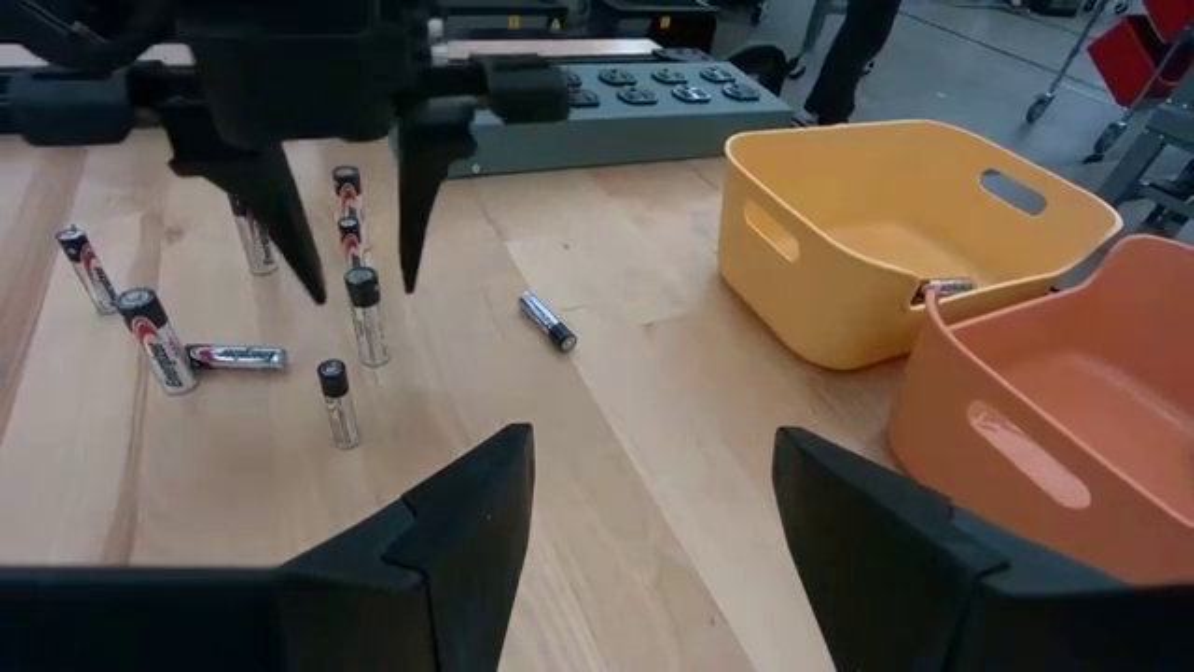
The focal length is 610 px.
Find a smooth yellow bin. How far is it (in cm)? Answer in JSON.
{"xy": [864, 215], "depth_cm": 43.2}
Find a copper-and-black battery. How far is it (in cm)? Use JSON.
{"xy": [362, 282], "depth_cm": 25.6}
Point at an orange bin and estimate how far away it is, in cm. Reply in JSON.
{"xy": [1041, 426], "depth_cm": 19.9}
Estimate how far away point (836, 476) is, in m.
0.083
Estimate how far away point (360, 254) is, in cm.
31.1
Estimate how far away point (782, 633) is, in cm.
21.4
